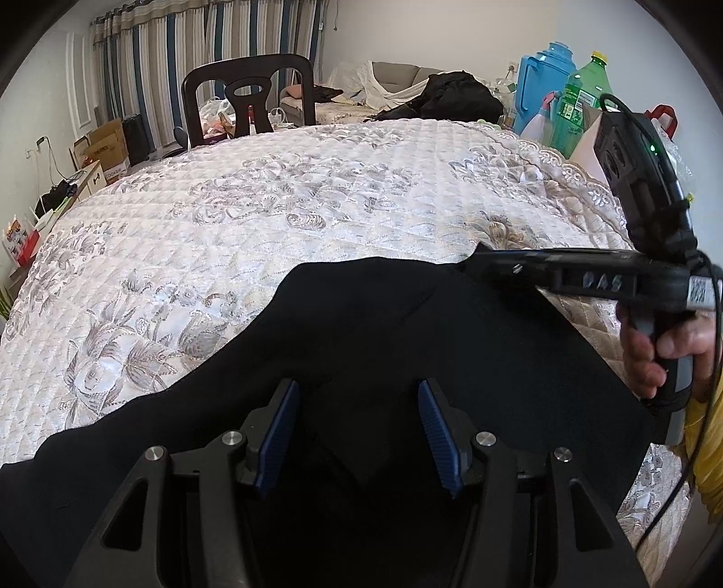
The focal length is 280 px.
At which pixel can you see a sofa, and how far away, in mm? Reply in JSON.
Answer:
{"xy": [398, 86], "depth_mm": 1829}

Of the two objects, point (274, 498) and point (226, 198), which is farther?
point (226, 198)

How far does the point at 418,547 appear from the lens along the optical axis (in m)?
0.084

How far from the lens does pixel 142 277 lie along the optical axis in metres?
0.168

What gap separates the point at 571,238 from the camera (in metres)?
0.266

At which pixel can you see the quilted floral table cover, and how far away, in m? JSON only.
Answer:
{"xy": [271, 217], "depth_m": 0.221}

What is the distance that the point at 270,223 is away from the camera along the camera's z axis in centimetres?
21.5

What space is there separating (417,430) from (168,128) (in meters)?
3.994

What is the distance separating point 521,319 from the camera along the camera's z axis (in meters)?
0.152

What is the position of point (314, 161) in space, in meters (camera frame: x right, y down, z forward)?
(-0.052, -0.188, 0.308)

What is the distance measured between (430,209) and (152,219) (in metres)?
0.282

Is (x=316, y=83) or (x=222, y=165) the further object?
(x=316, y=83)

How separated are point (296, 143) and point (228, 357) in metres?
0.359

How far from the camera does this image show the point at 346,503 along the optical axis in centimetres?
9.6

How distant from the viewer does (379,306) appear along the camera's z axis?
148 millimetres

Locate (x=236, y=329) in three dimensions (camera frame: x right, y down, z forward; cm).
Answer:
(-6.9, 1.0, 14.8)

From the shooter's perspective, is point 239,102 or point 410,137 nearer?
point 410,137

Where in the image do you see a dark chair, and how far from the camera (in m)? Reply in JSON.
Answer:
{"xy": [249, 97], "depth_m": 0.569}

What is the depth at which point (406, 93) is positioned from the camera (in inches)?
67.21

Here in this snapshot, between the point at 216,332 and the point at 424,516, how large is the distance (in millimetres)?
143
